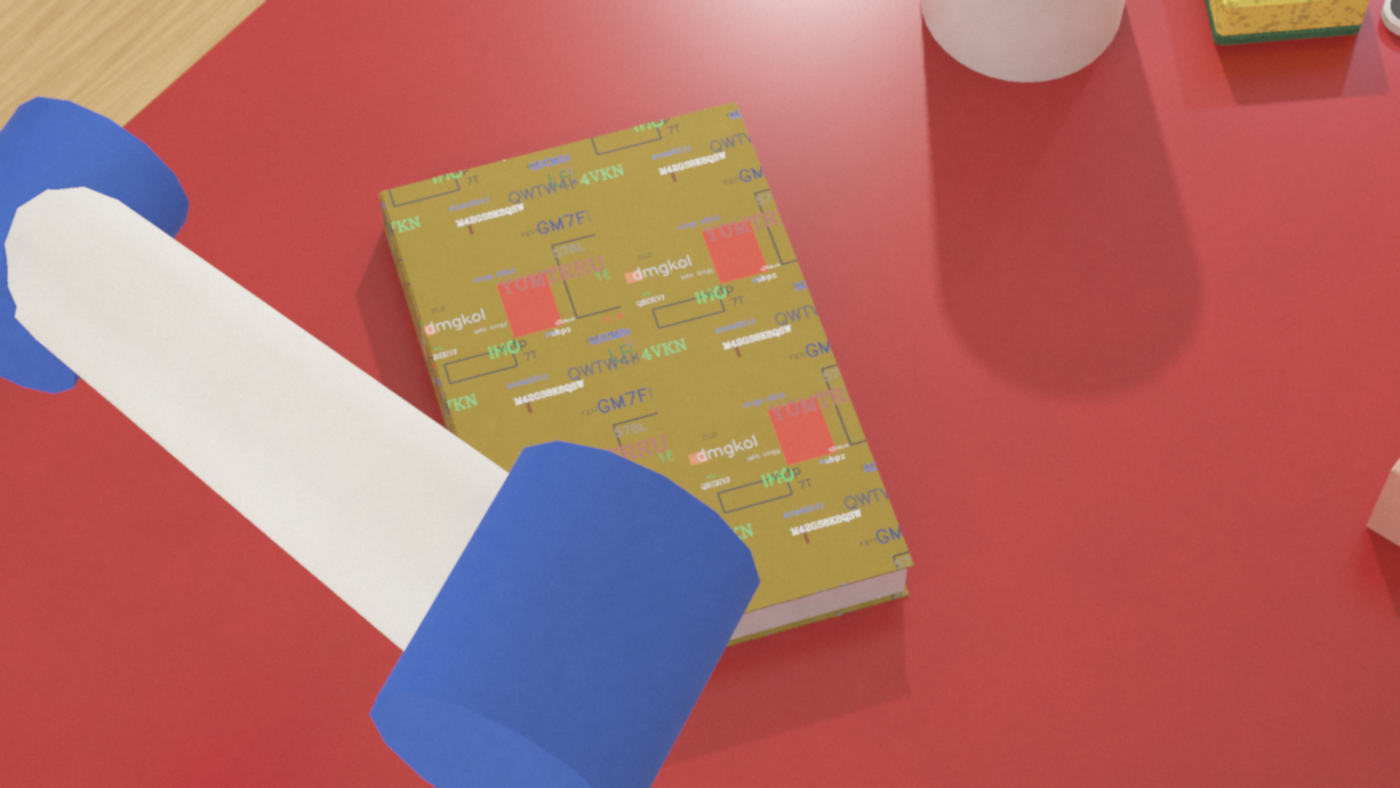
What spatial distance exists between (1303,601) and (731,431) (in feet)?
0.727

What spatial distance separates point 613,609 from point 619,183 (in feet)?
1.889

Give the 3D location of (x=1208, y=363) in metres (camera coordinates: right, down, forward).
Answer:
(0.197, -0.012, 1.215)

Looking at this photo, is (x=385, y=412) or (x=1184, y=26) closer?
(x=385, y=412)

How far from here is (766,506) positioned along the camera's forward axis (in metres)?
1.153

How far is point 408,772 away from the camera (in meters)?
1.129

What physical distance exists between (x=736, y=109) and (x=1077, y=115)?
0.466 ft

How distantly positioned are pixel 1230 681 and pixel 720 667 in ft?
0.613

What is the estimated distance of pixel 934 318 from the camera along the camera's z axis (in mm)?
1223

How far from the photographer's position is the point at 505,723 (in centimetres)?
64.4

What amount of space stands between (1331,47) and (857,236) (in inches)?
8.56

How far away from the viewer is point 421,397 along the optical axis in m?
1.203

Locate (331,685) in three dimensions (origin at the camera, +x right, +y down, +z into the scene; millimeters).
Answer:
(-134, 106, 1145)

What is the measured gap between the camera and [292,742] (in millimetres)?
1134

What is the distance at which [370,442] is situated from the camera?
740 mm

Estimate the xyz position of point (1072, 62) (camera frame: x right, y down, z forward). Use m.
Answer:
(0.151, -0.134, 1.273)

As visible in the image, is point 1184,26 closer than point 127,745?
No

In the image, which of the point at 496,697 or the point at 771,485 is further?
the point at 771,485

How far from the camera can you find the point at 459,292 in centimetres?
119.5

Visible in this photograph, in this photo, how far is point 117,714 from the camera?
3.733ft

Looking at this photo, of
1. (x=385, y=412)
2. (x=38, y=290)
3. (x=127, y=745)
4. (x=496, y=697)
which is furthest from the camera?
(x=127, y=745)

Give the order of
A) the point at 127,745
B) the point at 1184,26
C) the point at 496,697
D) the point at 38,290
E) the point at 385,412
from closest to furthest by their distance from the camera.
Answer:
the point at 496,697
the point at 385,412
the point at 38,290
the point at 127,745
the point at 1184,26

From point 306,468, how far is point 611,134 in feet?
1.643
